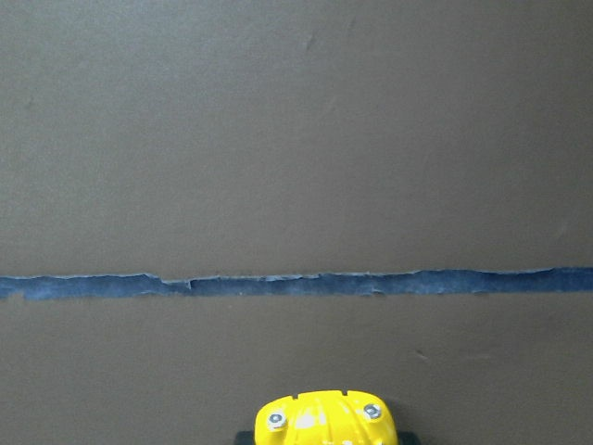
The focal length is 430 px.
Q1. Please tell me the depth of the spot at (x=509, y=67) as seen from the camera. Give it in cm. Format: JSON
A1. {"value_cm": 18.9}

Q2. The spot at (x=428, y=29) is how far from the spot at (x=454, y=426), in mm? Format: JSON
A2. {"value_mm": 167}

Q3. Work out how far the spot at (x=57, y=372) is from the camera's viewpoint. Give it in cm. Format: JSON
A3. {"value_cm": 16.7}

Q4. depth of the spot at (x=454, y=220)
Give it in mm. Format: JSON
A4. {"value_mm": 177}

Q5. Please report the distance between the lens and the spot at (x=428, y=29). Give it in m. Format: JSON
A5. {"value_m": 0.193}

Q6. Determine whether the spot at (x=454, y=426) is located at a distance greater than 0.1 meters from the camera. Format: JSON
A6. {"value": true}

